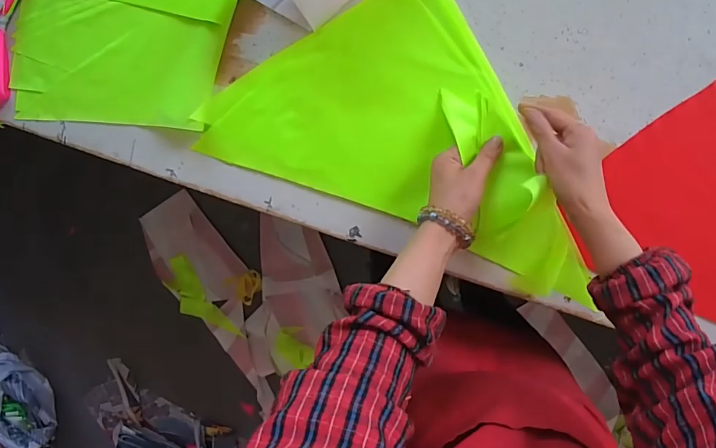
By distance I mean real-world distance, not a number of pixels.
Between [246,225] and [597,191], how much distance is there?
1144mm

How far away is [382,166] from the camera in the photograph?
0.499 m

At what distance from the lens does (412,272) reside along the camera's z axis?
1.283 feet

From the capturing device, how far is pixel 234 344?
143.1cm

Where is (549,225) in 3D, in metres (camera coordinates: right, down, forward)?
(0.217, -0.001, 0.480)

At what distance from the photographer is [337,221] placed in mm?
523

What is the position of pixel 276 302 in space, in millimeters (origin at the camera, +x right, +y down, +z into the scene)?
(-262, 240, 1387)

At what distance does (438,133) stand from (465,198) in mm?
98

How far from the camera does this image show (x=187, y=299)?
143.5 centimetres

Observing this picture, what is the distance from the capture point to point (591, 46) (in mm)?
430

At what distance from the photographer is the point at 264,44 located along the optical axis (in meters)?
0.494

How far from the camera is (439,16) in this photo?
45.4cm

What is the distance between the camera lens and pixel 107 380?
1.628 meters

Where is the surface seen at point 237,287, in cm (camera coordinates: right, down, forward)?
(-39.0, 19.4, 140.0)
